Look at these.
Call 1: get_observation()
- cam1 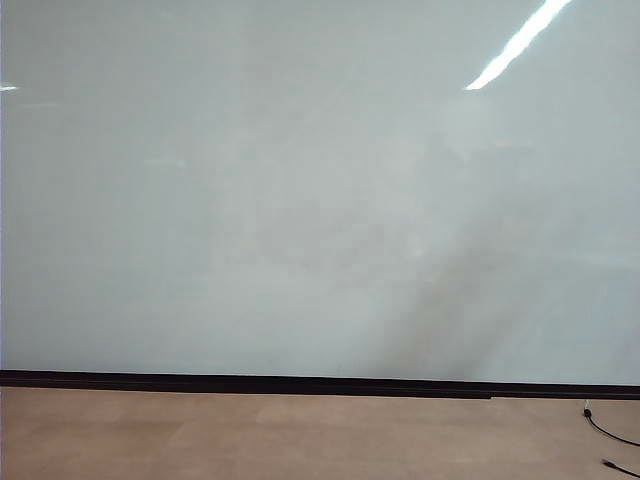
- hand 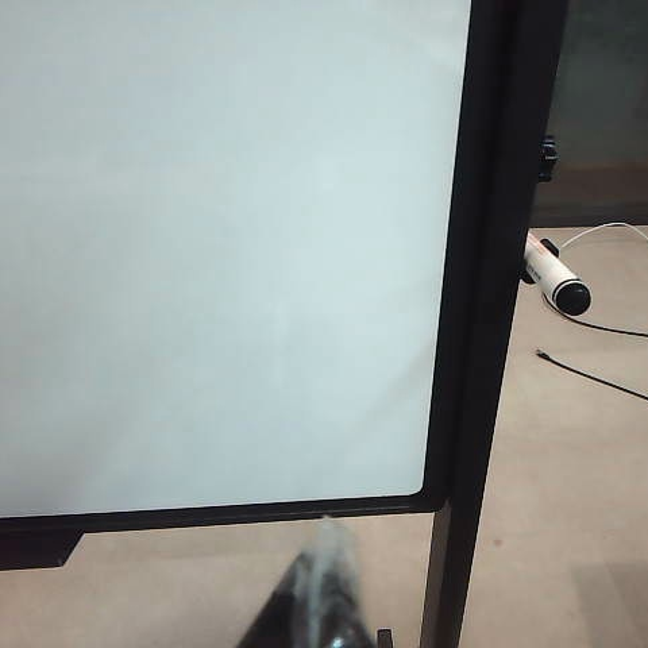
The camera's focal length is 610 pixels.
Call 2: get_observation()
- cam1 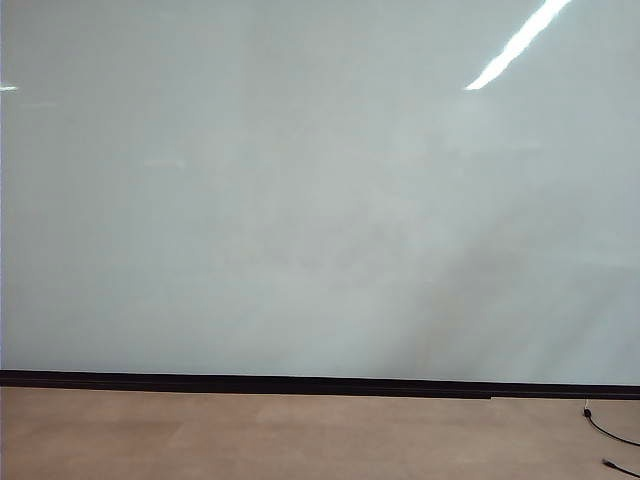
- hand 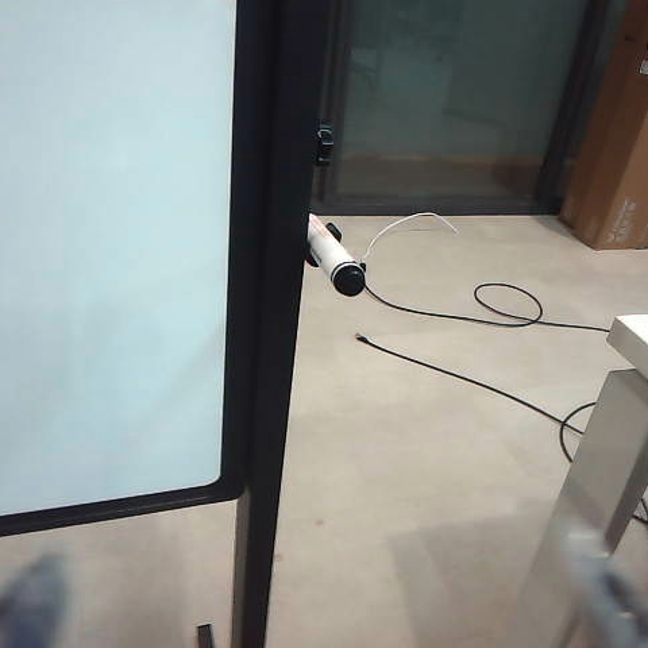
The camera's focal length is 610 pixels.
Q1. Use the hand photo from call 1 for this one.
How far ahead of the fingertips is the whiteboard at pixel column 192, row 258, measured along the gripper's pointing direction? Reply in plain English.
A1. Looking down the gripper's axis, the fingertips are behind the whiteboard at pixel column 192, row 258 by 21cm.

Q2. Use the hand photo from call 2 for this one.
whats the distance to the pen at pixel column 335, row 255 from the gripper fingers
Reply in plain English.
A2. Measured from the fingertips, the pen at pixel column 335, row 255 is 21cm away.

